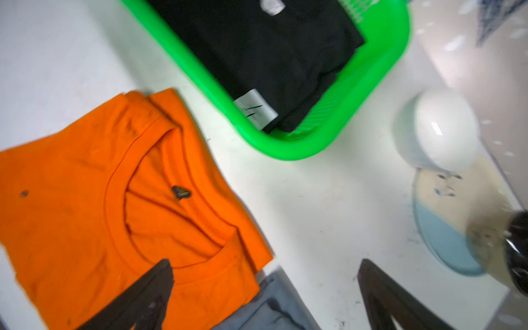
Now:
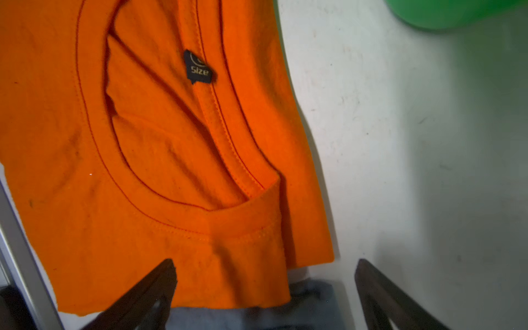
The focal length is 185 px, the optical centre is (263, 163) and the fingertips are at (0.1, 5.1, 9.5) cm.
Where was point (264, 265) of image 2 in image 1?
[242, 277]
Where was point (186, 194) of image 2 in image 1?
[188, 259]
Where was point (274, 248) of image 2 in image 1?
[244, 263]
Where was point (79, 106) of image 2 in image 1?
[106, 237]
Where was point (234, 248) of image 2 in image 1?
[223, 275]
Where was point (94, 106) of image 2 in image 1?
[118, 233]
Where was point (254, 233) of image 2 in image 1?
[232, 261]
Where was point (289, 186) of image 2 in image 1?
[241, 230]
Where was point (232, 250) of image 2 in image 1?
[223, 277]
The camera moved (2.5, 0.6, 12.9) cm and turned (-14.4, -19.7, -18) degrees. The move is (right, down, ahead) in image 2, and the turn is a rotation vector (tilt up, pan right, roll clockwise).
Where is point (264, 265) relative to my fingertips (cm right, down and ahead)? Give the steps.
Match in image 1: (242, 277)
Lens distortion: small, but non-square pixels can throw off triangulation
Depth by eye ≈ 12.0 cm
Right of the camera ≈ 0.1 cm
Down from the camera ≈ 6.1 cm
From the fingertips = (right, down, depth) - fingertips = (0.1, 6.1, 12.0) - (0.1, 5.1, 9.5) = (0.0, 1.0, 2.5) cm
Is that point where the fingertips would close? no
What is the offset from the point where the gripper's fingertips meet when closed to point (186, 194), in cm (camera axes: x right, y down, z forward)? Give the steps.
Match in image 1: (188, 259)
Lens distortion: small
Corrected for the turn = (188, 259) rotated by (14.4, 19.7, 18) degrees = (243, 187)
Parallax in x = 243 - 186 = 57 px
Pixels from centre = 243 - 263 = -20 px
Depth = (focal length · move right - pixels from centre · move ahead) / parallax = (185 · 2.5 - (-20) · 12.9) / 57 = (462.5 - (-258)) / 57 = 720.5 / 57 = 12.6 cm
Right of the camera = (x - centre x) · depth / focal length = (186 - 263) · 12.6 / 185 = -5.2 cm
Down from the camera = (y - centre y) · depth / focal length = (194 - 163) · 12.6 / 185 = 2.1 cm
From the fingertips = (right, down, depth) - fingertips = (-5.2, 2.1, 12.6) - (0.1, 5.1, 9.5) = (-5.3, -3.0, 3.1) cm
Is that point where the fingertips would close? no
